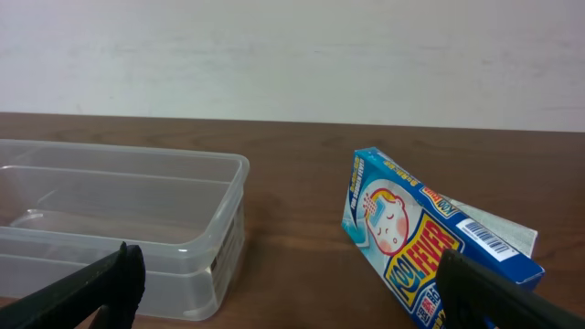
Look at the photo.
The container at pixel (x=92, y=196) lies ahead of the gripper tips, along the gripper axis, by 0.22 metres.
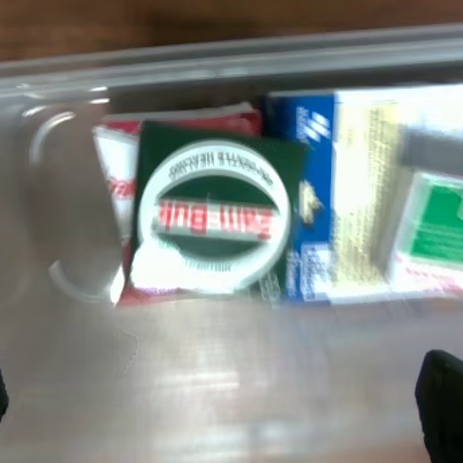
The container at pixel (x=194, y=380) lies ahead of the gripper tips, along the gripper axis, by 0.12 metres.
